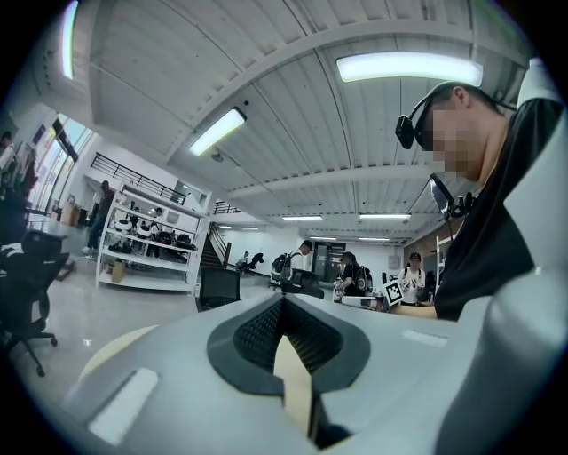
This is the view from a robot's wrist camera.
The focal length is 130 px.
Which is the more faraway one, the point at (288, 226) or the point at (378, 174)?

point at (288, 226)

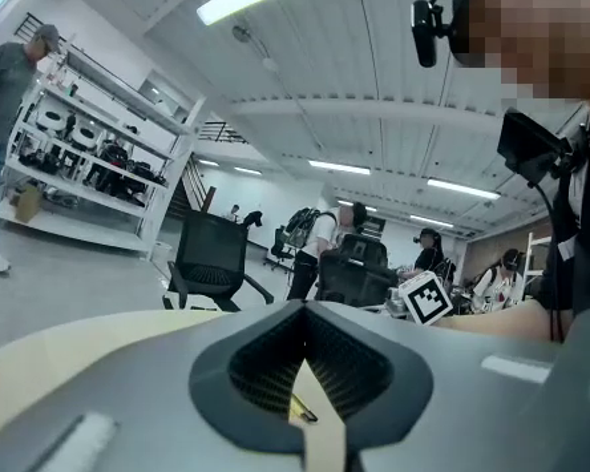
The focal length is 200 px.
Which is the more faraway one, the point at (203, 85) or the point at (399, 160)?

point at (399, 160)

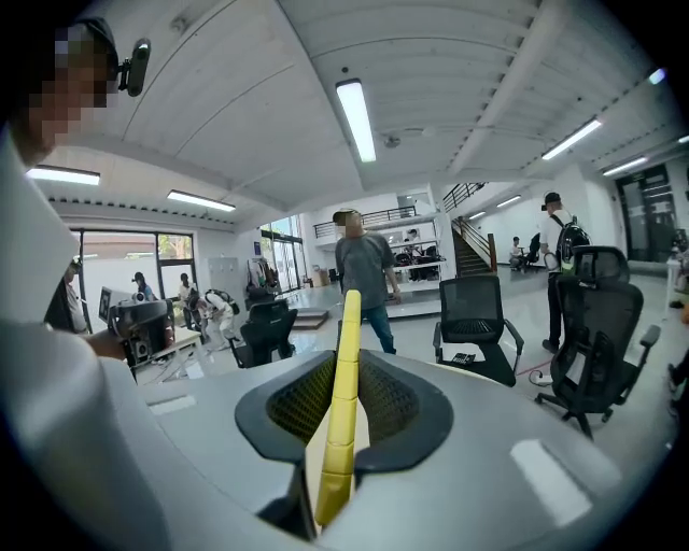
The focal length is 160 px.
Which is the more faraway one, the point at (409, 299) or the point at (309, 333)?

point at (409, 299)

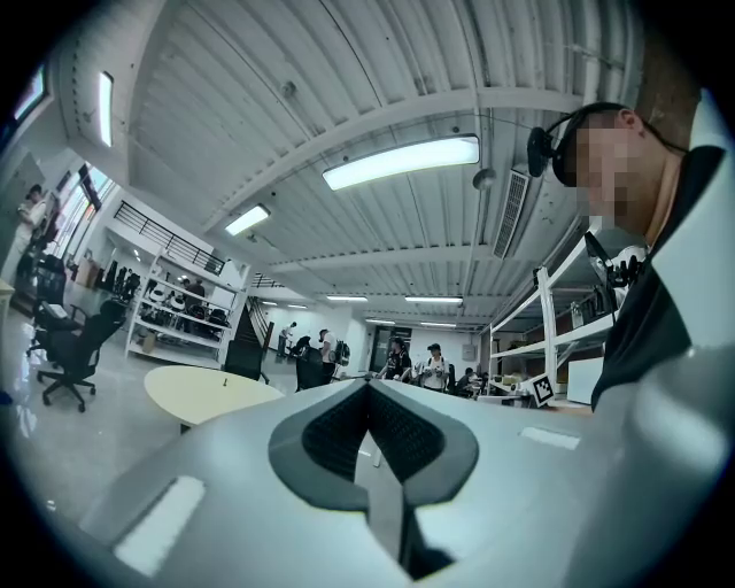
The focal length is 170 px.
Which is the more faraway one, the point at (316, 170) or the point at (330, 142)?

point at (316, 170)

